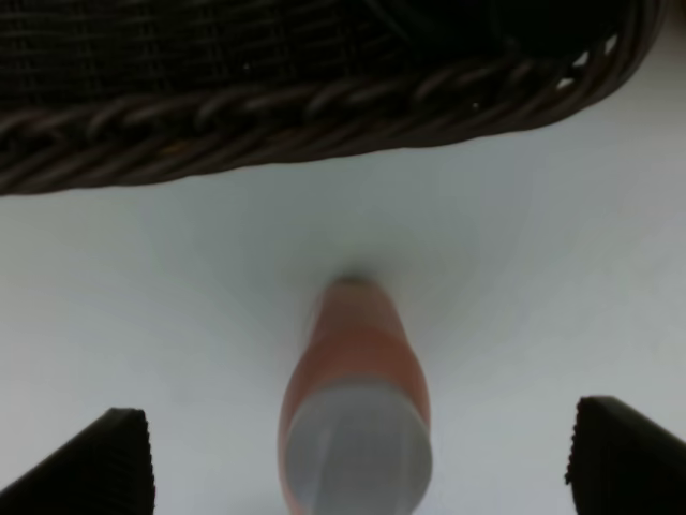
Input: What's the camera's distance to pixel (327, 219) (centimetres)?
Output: 22.1 centimetres
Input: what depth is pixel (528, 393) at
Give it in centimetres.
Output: 22.3 centimetres
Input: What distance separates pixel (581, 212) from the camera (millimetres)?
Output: 223 millimetres
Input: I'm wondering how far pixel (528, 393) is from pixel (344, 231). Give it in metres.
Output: 0.084 metres
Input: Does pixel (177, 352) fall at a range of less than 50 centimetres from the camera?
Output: yes
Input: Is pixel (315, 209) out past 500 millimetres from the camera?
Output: no
